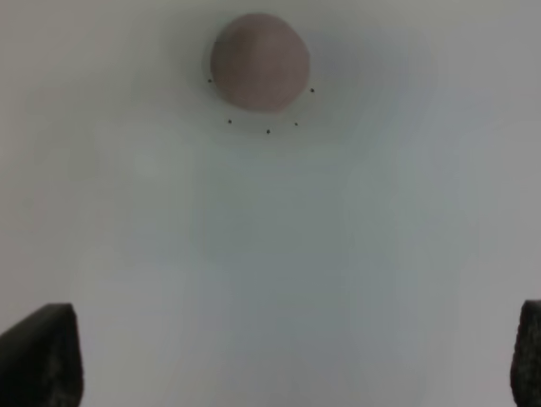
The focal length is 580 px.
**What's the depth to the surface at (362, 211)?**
Depth: 37.9 centimeters.

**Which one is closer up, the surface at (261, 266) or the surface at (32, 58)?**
The surface at (261, 266) is closer.

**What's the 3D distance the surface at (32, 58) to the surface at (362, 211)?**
Estimated: 26.6 centimeters.

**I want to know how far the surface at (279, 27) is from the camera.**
38.9 centimeters from the camera.

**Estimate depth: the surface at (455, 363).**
Depth: 33.9 centimeters.

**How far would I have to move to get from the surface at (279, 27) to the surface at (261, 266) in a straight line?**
I get 16.1 centimeters.

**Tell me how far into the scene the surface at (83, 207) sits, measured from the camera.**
Close to 38.3 centimeters.

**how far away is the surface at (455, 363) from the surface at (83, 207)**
Best guess: 25.0 centimeters.

